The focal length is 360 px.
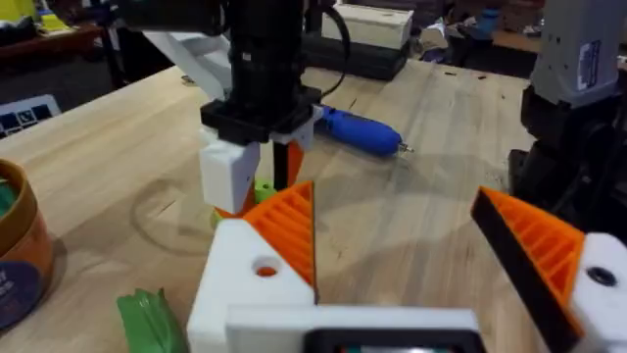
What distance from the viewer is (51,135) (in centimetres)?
54.3

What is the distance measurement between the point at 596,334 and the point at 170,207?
0.398 m

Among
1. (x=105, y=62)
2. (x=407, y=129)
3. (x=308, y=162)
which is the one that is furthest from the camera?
(x=105, y=62)

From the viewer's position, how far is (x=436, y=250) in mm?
389

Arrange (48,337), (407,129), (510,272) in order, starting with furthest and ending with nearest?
1. (407,129)
2. (48,337)
3. (510,272)

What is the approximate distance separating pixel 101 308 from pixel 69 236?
4.38 inches

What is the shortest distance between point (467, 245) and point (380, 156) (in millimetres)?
191

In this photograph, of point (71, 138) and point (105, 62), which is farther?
point (105, 62)

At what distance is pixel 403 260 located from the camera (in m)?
0.377

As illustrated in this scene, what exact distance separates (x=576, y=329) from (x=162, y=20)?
0.290 meters

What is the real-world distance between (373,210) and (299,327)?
34.9 centimetres

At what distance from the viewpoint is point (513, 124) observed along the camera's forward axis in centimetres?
64.9

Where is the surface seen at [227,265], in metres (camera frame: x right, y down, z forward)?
(-0.031, 0.032, 0.132)

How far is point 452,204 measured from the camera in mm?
455

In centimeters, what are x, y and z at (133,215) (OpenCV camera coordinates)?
(-20.4, 4.0, 41.1)

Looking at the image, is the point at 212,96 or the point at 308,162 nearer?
the point at 212,96

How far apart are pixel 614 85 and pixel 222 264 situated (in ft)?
1.368

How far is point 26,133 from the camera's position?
544 millimetres

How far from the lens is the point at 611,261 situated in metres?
0.140

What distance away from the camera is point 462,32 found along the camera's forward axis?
4.756ft

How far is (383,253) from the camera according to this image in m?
0.383

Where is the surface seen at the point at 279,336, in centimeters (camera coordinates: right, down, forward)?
(-0.9, 4.4, 10.0)

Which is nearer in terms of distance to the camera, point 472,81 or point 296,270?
point 296,270
